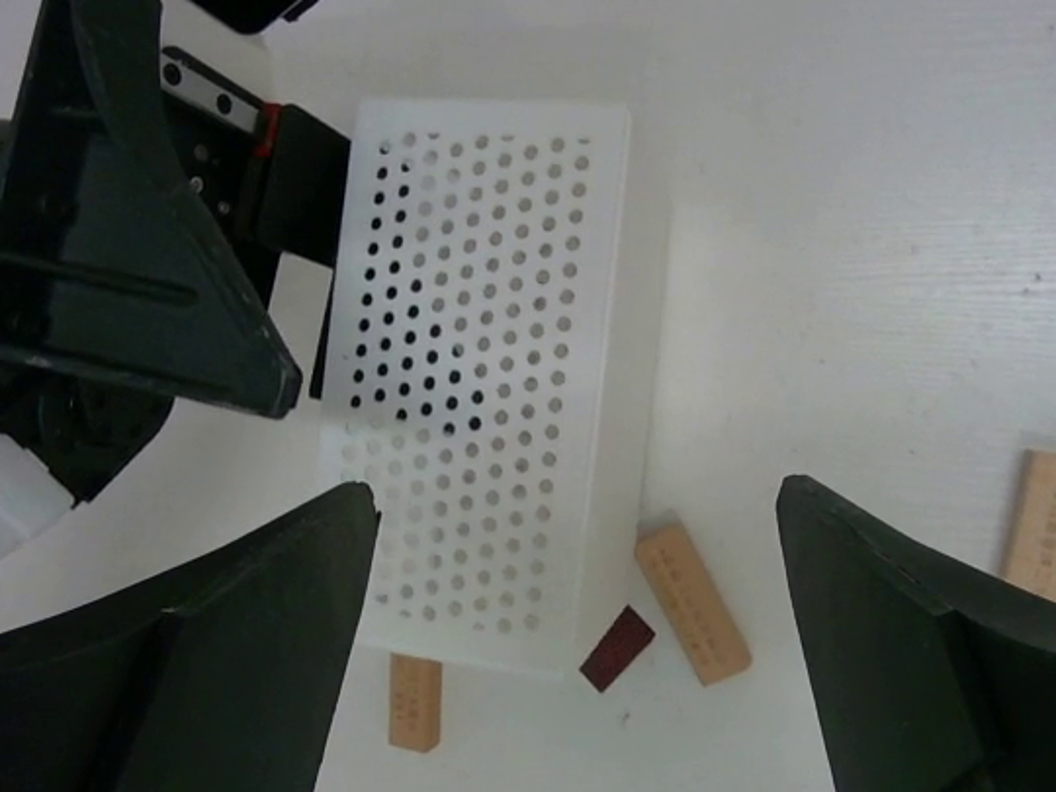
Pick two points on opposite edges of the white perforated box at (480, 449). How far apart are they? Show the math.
Physical size ≈ 19.5 cm
Opposite edges: (456, 662), (519, 105)
Size in the image = √((519 - 456)² + (662 - 105)²) = 561 px
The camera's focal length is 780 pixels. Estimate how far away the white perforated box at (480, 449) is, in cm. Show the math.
Distance from the camera = focal length × physical size / size in the image = 780 × 19.5 / 561 = 27.1 cm
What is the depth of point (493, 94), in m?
0.403
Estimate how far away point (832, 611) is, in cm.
11.5
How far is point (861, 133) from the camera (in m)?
0.345
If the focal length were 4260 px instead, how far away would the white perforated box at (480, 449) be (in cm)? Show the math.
Distance from the camera = focal length × physical size / size in the image = 4260 × 19.5 / 561 = 148.1 cm
